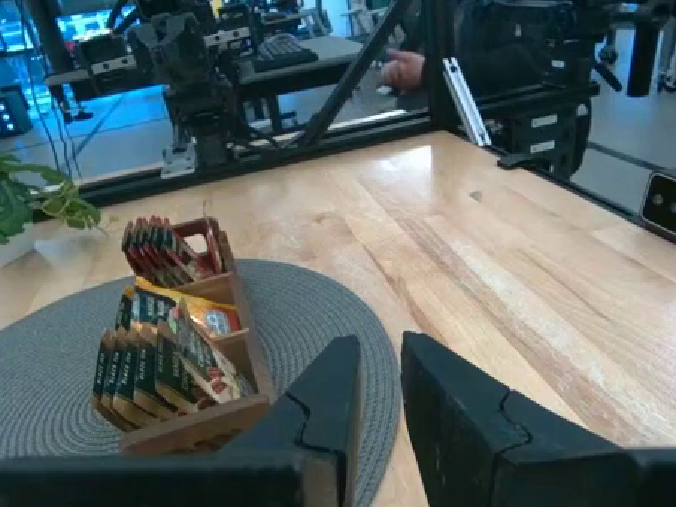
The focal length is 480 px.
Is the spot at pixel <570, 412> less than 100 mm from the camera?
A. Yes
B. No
B
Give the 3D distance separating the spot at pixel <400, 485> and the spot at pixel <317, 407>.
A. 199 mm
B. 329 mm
A
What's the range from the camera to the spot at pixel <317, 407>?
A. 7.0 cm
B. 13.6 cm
A
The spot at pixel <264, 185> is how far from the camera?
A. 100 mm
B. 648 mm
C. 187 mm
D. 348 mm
B
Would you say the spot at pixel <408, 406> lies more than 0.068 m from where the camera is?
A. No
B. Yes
B
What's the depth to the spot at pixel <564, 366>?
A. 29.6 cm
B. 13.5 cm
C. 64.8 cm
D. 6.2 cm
A
